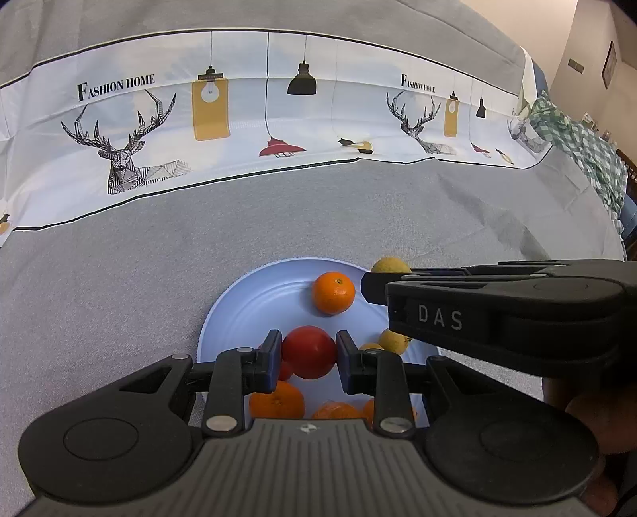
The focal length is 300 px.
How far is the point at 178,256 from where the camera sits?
290 mm

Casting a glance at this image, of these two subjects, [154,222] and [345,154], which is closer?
[154,222]

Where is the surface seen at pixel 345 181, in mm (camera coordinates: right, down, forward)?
(53, -130, 436)

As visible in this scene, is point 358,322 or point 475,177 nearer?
point 358,322

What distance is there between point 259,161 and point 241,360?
390 mm

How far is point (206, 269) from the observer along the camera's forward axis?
0.288 meters

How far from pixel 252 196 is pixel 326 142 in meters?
0.225

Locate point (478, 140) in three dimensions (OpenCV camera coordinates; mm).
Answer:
(529, -402, 768)

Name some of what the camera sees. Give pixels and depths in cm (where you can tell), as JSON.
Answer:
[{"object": "orange", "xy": [333, 292], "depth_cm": 26.3}, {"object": "green checked cloth", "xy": [577, 147]}, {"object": "grey tablecloth", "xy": [120, 278], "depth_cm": 25.5}, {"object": "light blue plate", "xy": [255, 306], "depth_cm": 26.1}, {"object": "red fruit", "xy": [309, 352], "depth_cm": 14.0}]

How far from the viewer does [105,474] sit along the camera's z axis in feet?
0.118

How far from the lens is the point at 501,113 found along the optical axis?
2.570 ft

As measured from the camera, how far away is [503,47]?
0.632m

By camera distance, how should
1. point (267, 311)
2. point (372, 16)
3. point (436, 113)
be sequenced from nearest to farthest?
point (267, 311), point (372, 16), point (436, 113)

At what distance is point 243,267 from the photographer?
0.299 metres

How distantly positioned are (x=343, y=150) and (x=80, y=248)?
1.410 feet

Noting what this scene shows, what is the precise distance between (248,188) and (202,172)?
0.078 metres

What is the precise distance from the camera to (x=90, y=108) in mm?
314

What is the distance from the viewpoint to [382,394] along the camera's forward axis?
0.074 meters
